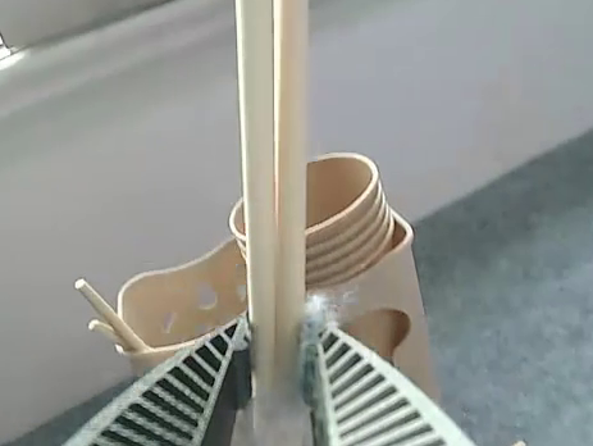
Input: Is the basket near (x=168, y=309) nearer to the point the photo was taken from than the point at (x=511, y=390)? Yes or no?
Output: Yes.
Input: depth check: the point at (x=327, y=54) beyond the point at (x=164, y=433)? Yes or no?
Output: Yes.
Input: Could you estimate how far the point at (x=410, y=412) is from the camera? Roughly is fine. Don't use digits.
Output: Ninety-six millimetres.
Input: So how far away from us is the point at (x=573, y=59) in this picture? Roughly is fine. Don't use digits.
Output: Six hundred nineteen millimetres.
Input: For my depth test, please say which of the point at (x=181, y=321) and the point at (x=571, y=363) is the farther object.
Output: The point at (x=571, y=363).
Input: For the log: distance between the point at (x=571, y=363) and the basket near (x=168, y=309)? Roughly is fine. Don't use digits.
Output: Two hundred sixty-five millimetres.
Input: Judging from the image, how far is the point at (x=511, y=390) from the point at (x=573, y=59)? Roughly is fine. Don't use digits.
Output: Three hundred ninety-four millimetres.
